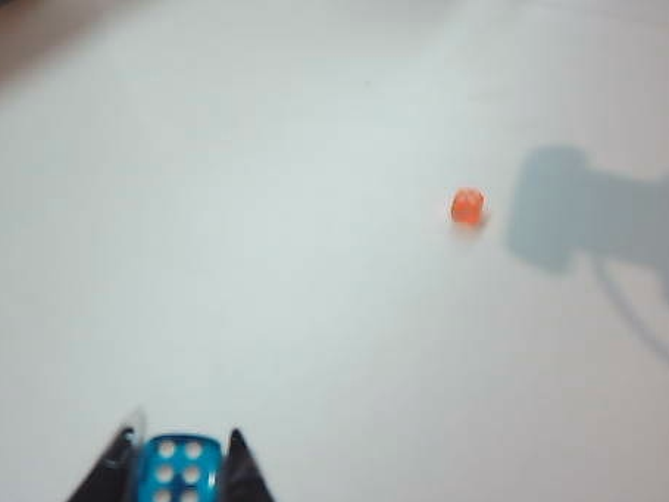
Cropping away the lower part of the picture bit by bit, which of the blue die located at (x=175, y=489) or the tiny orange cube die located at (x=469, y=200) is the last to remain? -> the tiny orange cube die
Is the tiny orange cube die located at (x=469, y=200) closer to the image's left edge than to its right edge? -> no
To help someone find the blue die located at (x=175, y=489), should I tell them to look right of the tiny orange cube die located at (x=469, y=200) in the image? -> no
